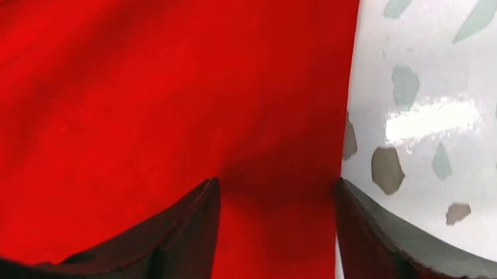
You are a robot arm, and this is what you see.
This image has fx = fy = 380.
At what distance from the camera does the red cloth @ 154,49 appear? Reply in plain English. Measured from the camera, the red cloth @ 154,49 is 138 millimeters away.
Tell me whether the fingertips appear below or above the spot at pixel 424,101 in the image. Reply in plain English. The fingertips appear below the spot at pixel 424,101 in the image.
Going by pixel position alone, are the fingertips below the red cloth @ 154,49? Yes.
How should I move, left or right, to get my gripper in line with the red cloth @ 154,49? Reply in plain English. Relative to the gripper, the red cloth @ 154,49 is on the left.
